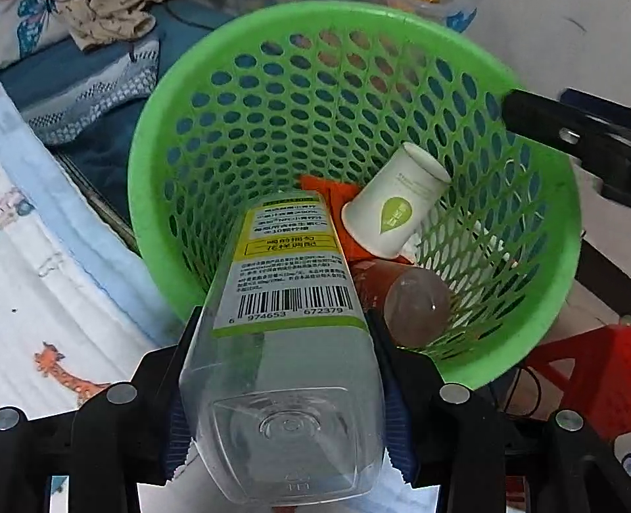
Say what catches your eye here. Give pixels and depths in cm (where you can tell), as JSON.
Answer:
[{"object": "clear bottle", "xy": [285, 329]}, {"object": "green basket", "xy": [180, 137], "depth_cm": 23.0}]

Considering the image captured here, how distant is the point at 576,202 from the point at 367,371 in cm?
20.6

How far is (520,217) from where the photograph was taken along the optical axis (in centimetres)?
25.7

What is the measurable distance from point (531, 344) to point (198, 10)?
90.6 centimetres

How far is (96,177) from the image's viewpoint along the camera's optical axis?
566 mm

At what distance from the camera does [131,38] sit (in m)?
0.68

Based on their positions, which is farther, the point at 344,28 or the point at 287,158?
the point at 287,158

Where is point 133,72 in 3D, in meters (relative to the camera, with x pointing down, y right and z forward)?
(-0.332, -0.330, 0.629)

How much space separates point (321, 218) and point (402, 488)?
0.439 ft

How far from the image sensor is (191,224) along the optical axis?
25.8 cm

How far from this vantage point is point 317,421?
8.1 centimetres

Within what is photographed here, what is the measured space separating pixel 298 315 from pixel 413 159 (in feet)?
0.81

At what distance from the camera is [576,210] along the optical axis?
0.21 m

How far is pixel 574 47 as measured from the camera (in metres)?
0.59

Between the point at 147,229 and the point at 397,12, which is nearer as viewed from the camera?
the point at 147,229

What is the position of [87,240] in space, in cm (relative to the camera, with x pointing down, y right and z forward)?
(-0.7, -12.6, 20.0)

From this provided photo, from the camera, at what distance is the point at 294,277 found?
11.1 cm

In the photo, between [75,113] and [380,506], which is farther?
[75,113]
